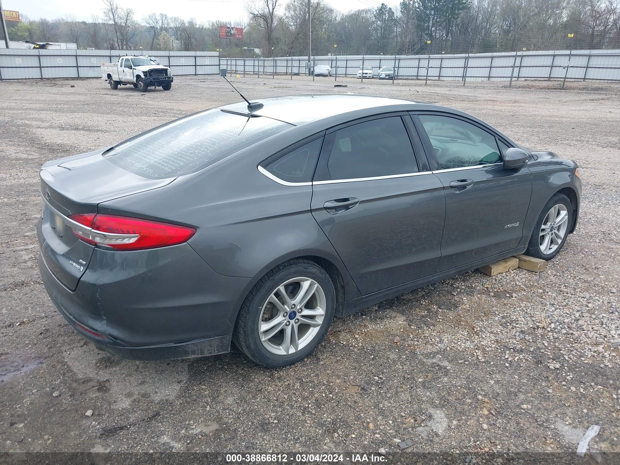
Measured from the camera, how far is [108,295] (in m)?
2.44

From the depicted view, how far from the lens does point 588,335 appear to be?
3480mm

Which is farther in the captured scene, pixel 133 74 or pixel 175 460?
pixel 133 74

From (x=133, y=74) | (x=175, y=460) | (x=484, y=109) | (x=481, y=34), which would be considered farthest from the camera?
(x=481, y=34)

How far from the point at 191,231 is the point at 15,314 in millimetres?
2017

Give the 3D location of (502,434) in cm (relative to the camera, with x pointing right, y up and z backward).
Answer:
(102, -107, -253)

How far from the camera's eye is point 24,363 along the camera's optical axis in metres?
3.01

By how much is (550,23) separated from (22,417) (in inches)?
2611

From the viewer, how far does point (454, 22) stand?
70375mm

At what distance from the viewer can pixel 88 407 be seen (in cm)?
266

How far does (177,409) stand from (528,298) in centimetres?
297

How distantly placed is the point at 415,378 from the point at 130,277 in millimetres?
1792

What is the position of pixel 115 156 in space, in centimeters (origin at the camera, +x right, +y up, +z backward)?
(-134, 52, -329)

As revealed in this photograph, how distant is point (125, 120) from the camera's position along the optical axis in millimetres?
15156

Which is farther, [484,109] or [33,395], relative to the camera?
[484,109]

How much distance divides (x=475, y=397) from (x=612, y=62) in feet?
128

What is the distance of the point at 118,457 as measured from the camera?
233 cm

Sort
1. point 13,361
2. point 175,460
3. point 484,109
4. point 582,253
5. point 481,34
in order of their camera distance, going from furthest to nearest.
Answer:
point 481,34, point 484,109, point 582,253, point 13,361, point 175,460

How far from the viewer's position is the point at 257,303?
108 inches

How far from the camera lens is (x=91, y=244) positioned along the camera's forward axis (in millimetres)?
2480

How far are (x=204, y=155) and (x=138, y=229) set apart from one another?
719 millimetres

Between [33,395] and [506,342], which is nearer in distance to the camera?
[33,395]

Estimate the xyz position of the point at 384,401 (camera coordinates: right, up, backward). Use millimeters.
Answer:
(431, -980, -2764)
